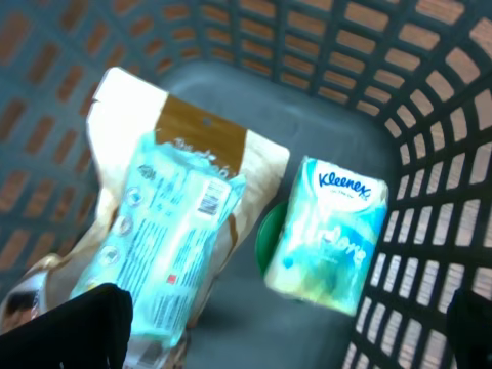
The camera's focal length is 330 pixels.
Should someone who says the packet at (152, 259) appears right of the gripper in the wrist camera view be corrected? Yes.
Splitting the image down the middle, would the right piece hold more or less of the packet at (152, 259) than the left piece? Less.
